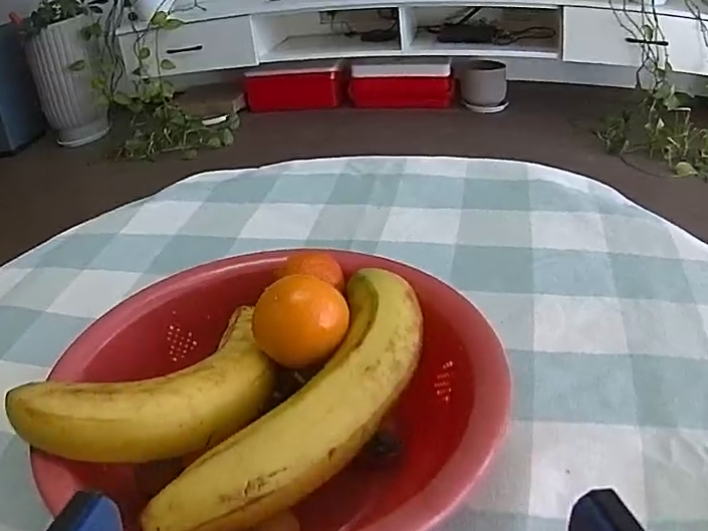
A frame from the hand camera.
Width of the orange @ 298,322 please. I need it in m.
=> 0.038
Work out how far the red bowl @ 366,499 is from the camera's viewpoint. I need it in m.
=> 0.257
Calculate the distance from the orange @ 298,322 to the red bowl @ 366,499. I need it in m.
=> 0.081
